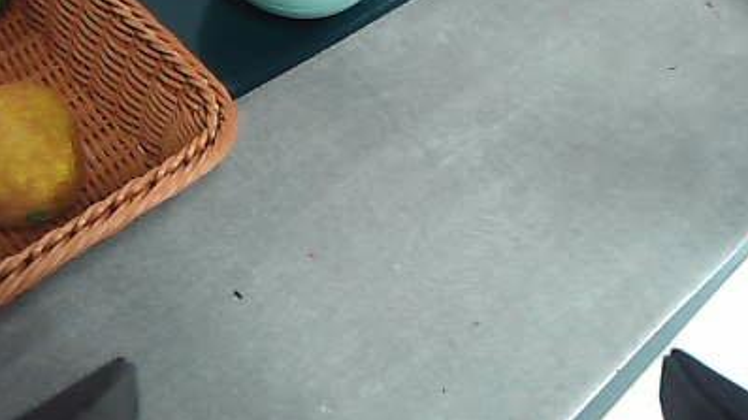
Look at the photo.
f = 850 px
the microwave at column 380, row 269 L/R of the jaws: not visible
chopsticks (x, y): chopsticks not found
